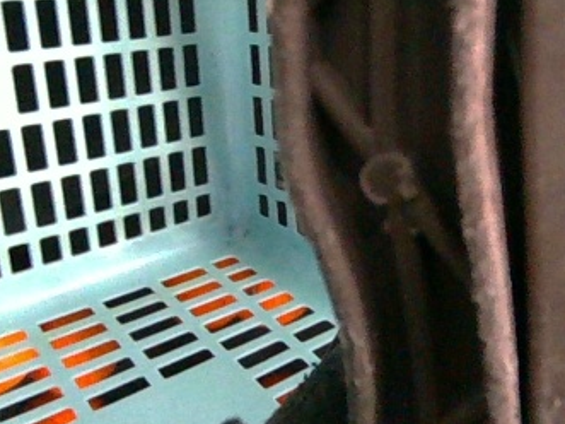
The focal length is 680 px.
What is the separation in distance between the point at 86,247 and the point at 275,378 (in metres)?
0.126

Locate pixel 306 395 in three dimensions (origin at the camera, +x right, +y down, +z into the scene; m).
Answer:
(0.003, 0.024, 0.091)

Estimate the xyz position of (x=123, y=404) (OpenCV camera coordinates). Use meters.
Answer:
(-0.062, 0.076, 0.289)

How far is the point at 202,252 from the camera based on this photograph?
38.1 centimetres

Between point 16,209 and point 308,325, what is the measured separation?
0.145 meters

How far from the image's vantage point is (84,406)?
0.290 meters

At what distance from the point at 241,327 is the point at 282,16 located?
25.4 centimetres

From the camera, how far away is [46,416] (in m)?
0.286

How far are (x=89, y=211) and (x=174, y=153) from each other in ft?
0.167

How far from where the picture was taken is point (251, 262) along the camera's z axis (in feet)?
1.205

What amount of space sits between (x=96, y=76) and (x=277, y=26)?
267mm

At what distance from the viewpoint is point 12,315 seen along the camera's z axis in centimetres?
34.5

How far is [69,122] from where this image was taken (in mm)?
332

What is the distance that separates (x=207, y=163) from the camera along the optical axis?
37.7 cm

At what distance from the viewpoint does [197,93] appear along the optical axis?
1.181 ft

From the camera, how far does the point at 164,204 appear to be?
0.373 metres

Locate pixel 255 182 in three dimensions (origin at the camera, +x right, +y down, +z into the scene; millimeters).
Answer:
(-14, -17, 373)
